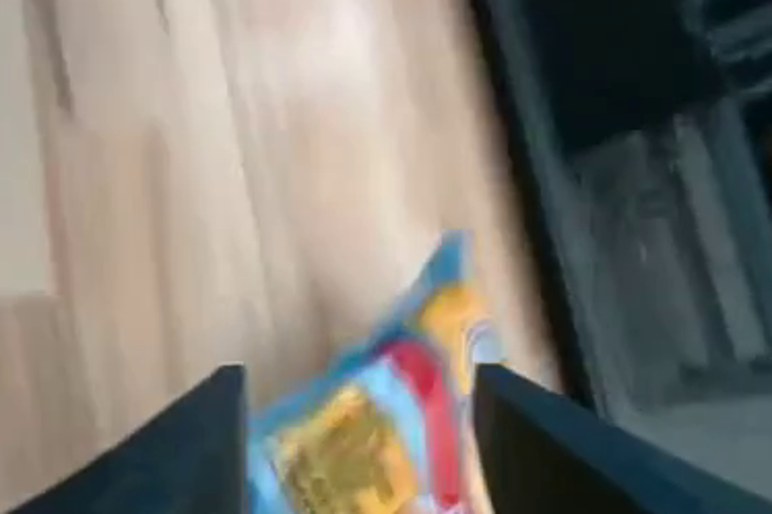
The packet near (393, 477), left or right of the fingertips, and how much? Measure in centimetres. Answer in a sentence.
Laterally, the packet near (393, 477) lies away from the gripper tips by 1.3 cm to the right.
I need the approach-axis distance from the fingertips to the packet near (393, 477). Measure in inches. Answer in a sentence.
The packet near (393, 477) lies ahead of the gripper tips, along the gripper axis, by 2.2 in.
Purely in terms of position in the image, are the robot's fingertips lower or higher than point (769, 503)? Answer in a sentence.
The robot's fingertips are higher in the image.
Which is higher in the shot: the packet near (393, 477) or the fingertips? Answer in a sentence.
The fingertips are higher in the shot.
